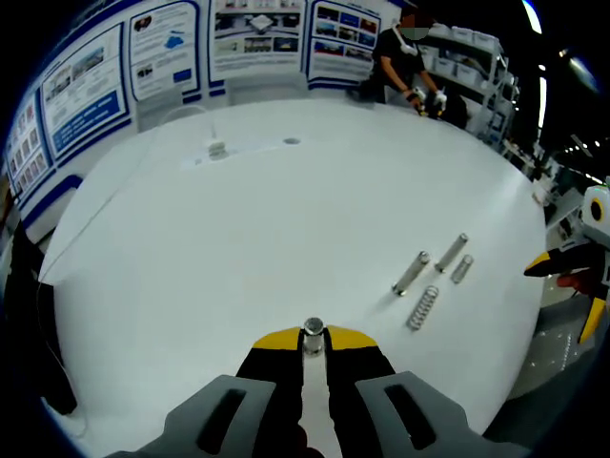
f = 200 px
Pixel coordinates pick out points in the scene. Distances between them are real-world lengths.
Let me check the distance from the point at column 198, row 344 to the point at column 433, row 161.
=> Between the point at column 198, row 344 and the point at column 433, row 161, the distance is 0.609 m.
Estimate the camera's range to the point at column 252, row 86.
=> The point at column 252, row 86 lies at roughly 0.753 m from the camera.
Checking: how far is the point at column 198, row 344 from my camera right now?
=> The point at column 198, row 344 sits 0.140 m from the camera.
